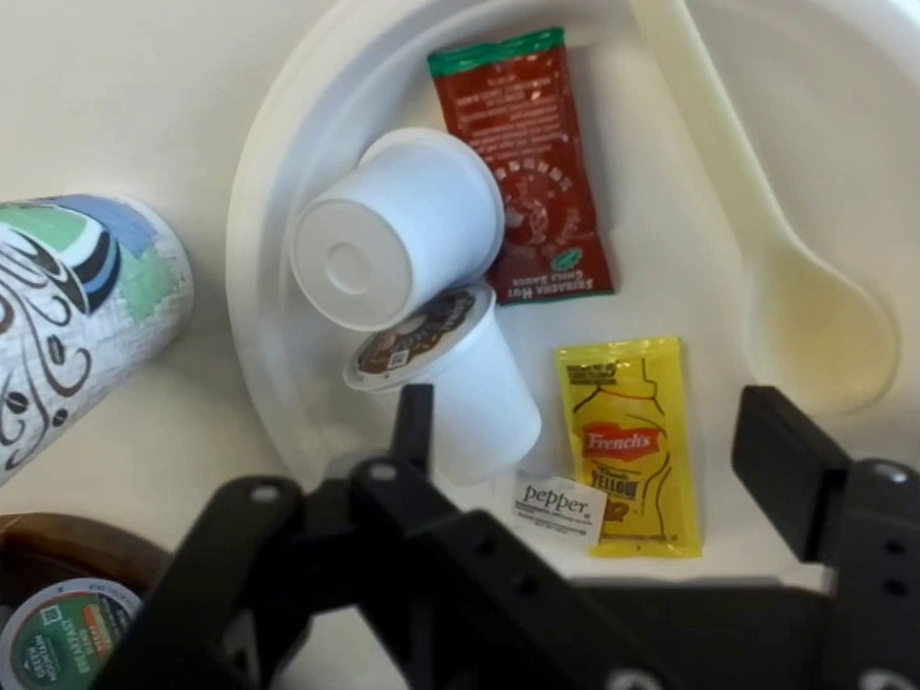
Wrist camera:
required jaw opening for the yellow packet at (637, 429): 0.038 m
front-most of the spoon at (807, 320), the small white pepper packet at (556, 505): the spoon
the small white pepper packet at (556, 505) len: 0.032 m
